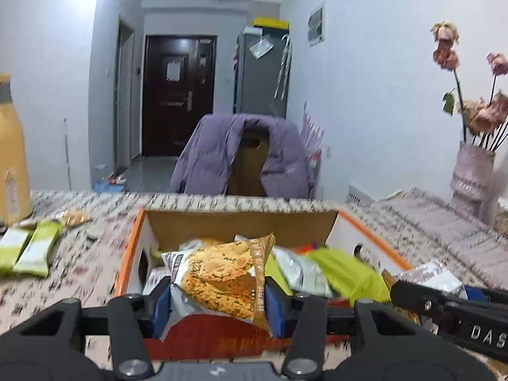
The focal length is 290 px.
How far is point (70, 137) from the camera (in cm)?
249.0
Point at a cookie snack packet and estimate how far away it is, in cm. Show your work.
Location: (220, 276)
Endpoints: (171, 274), (264, 281)
Size in pixels = √((264 - 171)² + (281 - 274)²) = 93 px
Actual size ≈ 4.8 cm
Distance = focal length × actual size / size in pixels = 290 × 4.8 / 93 = 15.0 cm
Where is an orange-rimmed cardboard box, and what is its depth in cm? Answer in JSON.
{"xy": [201, 336], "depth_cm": 23.6}
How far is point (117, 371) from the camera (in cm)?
5.7
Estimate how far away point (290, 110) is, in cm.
281.0
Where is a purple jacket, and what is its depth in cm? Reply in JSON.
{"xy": [205, 161], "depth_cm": 121.5}
